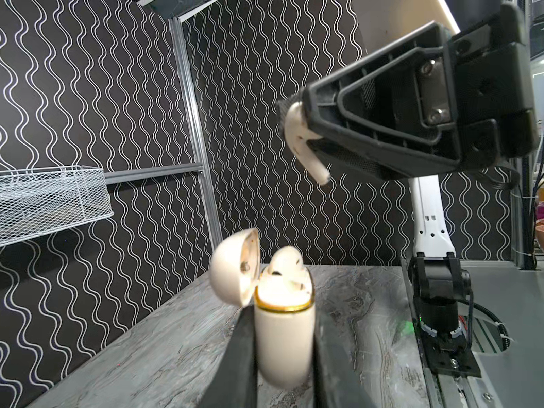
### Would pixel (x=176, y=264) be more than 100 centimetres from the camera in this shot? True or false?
False

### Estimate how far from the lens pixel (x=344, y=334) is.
48.8 centimetres

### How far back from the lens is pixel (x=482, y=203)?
59.9 centimetres

